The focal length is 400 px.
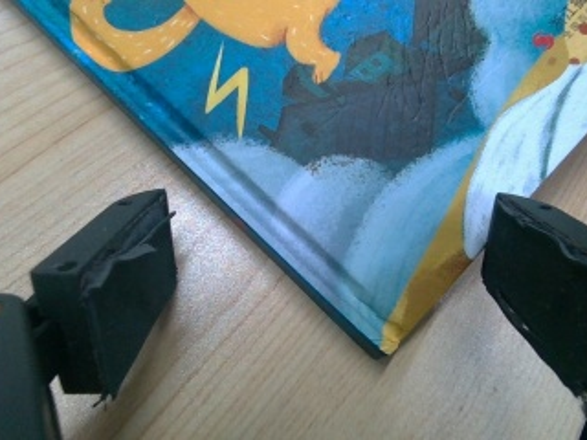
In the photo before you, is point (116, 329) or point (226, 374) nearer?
point (116, 329)

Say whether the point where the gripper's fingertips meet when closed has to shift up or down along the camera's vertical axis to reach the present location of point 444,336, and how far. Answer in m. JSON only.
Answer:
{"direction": "down", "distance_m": 0.024}

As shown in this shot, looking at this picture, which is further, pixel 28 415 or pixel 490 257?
pixel 490 257

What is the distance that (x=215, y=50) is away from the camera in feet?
0.381

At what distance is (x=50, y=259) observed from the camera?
6.4 centimetres

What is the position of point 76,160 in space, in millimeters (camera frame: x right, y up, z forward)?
(-61, 17, 113)

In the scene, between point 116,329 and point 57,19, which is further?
point 57,19

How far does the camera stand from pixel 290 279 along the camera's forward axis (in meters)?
0.107

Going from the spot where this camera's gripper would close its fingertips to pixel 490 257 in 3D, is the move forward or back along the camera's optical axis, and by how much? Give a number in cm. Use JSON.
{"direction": "back", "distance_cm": 2.0}

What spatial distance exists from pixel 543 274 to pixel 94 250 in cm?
8.3

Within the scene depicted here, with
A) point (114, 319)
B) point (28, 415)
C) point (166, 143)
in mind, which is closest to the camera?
point (28, 415)

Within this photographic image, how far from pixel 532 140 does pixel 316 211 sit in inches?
2.47

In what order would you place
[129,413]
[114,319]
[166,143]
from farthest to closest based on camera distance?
[166,143], [129,413], [114,319]

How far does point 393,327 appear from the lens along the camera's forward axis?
102 millimetres

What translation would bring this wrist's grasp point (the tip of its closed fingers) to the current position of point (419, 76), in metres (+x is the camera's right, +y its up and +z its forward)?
(0.024, 0.049, 0.001)

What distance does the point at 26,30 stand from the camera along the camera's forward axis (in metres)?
0.130

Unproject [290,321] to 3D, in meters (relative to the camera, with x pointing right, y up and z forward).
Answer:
(-0.001, -0.026, 0.102)

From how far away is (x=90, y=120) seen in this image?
11.9 cm

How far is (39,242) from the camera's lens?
0.101 metres

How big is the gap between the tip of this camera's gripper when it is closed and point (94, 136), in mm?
77

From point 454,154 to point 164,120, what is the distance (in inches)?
3.10

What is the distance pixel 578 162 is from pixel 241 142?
4.76 inches

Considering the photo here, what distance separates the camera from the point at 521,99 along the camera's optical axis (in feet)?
0.371

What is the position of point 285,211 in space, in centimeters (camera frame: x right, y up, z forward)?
(-0.2, 0.2, 10.1)

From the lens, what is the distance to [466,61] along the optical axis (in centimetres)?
11.5
